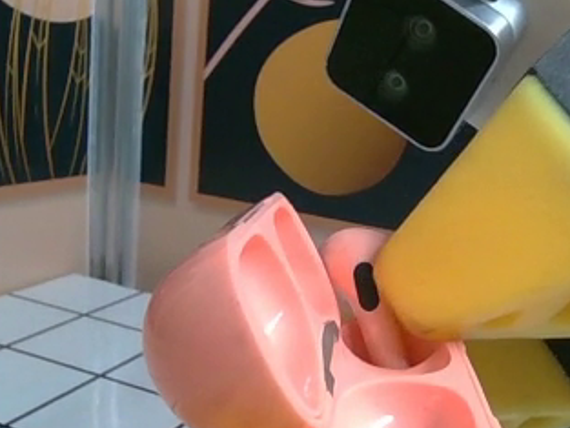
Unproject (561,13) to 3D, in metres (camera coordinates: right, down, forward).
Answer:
(0.069, -0.050, 0.176)

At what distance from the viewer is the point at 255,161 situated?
0.812 metres

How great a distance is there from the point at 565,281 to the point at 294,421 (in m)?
0.047

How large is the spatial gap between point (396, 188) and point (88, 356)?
339 millimetres

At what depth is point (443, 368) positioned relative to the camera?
89 millimetres

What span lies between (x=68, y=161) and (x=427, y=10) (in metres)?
0.703

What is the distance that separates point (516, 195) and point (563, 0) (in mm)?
96

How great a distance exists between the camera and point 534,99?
104 mm

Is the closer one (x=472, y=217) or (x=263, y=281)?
(x=263, y=281)

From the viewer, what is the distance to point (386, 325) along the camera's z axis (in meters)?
0.105

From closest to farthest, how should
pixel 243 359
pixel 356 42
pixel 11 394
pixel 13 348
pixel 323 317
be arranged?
pixel 243 359 < pixel 323 317 < pixel 356 42 < pixel 11 394 < pixel 13 348

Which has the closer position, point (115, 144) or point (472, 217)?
point (472, 217)

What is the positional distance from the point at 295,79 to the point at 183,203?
200 millimetres

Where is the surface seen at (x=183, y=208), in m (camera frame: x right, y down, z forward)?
(-0.116, -0.005, 0.860)

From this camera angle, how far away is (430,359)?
0.097 meters

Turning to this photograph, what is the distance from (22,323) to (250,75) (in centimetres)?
34.1

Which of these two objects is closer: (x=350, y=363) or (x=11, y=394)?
(x=350, y=363)

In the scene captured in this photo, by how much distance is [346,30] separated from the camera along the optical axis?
199mm

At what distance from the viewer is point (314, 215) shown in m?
0.790

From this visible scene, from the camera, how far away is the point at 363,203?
30.09 inches

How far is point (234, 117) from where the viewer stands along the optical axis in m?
0.816

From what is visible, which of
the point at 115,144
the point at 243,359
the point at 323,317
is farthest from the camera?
the point at 115,144

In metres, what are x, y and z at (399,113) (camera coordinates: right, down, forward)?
(0.032, -0.027, 0.199)
